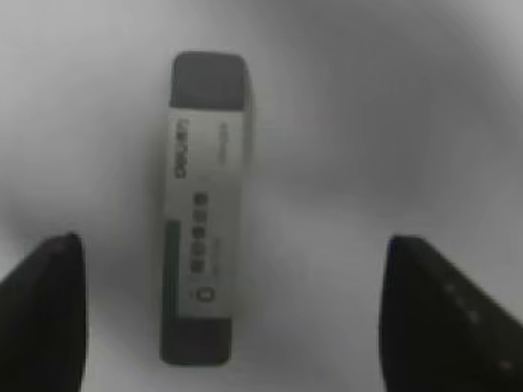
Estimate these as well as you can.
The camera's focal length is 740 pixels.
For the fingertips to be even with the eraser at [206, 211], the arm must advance 37 mm.
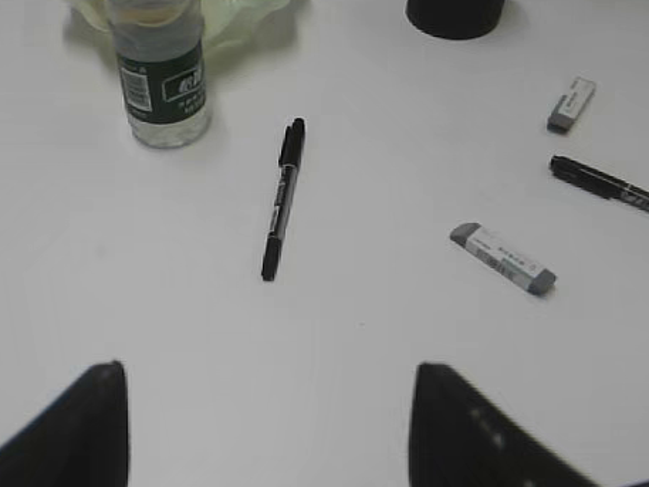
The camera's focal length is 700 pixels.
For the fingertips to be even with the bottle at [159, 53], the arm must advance 350 mm.
